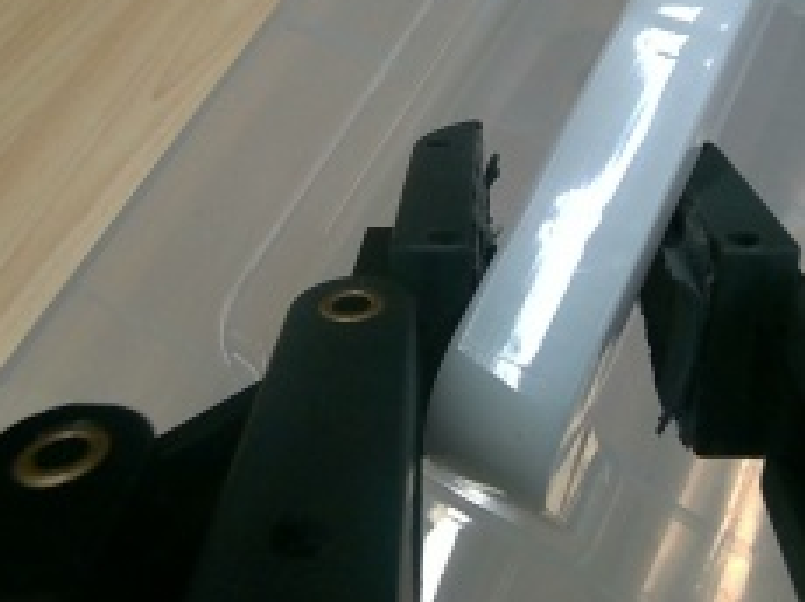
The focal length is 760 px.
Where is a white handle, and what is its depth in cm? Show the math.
Position in the image: (673, 75)
Endpoints: (580, 96), (693, 143)
Apparent size = sqrt((693 - 580)**2 + (143 - 96)**2) = 122 px
Actual size ~ 1.5 cm
Depth = focal length * actual size / apparent size = 760 * 1.5 / 122 = 9.3 cm
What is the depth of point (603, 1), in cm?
37.5
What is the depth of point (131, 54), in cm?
34.7
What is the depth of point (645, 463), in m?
0.300
